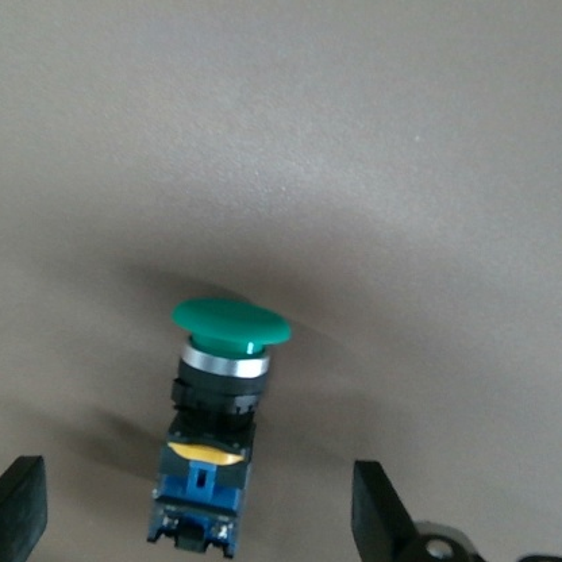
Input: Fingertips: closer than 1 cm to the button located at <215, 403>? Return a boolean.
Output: false
